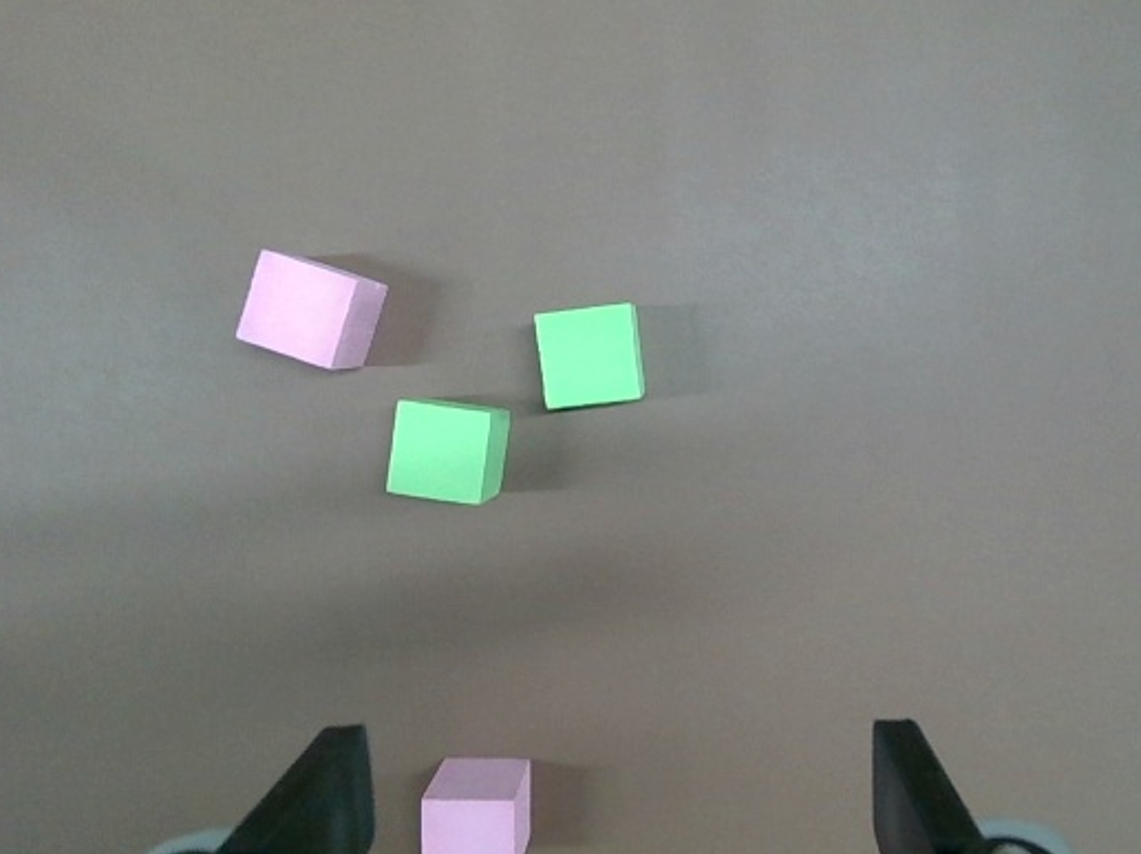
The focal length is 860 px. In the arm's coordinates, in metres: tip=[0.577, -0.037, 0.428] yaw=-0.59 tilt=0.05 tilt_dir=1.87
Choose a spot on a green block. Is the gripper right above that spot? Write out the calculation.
Green block: pixel (590, 347)
Where the gripper would land: (682, 455)
Offset right in the picture ≈ -0.054 m
Offset up in the picture ≈ 0.076 m
Picture right, in the arm's axes = (cos(yaw), sin(yaw)) = (cos(-0.59), sin(-0.59)) = (0.831, -0.556)
Picture up, in the arm's axes = (-sin(yaw), cos(yaw)) = (0.556, 0.831)
Move = offset right × picture right + offset up × picture up = -0.054 × (0.831, -0.556) + 0.076 × (0.556, 0.831) = (-0.003, 0.093) m
New position = tip + move = (0.577, -0.037) + (-0.003, 0.093) = (0.574, 0.056) m
Distance to move = √((-0.003)² + 0.093²) = 0.093 m
Lined up (within 0.02 m)? 0.093 ≥ 0.02, so no
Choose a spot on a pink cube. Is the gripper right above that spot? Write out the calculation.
Pink cube: pixel (310, 310)
Where the gripper would land: (682, 455)
Offset right in the picture ≈ -0.228 m
Offset up in the picture ≈ 0.101 m
Picture right, in the arm's axes = (cos(yaw), sin(yaw)) = (cos(-0.59), sin(-0.59)) = (0.831, -0.556)
Picture up, in the arm's axes = (-sin(yaw), cos(yaw)) = (0.556, 0.831)
Move = offset right × picture right + offset up × picture up = -0.228 × (0.831, -0.556) + 0.101 × (0.556, 0.831) = (-0.133, 0.211) m
New position = tip + move = (0.577, -0.037) + (-0.133, 0.211) = (0.444, 0.174) m
Distance to move = √((-0.133)² + 0.211²) = 0.249 m
Lined up (within 0.02 m)? 0.249 ≥ 0.02, so no
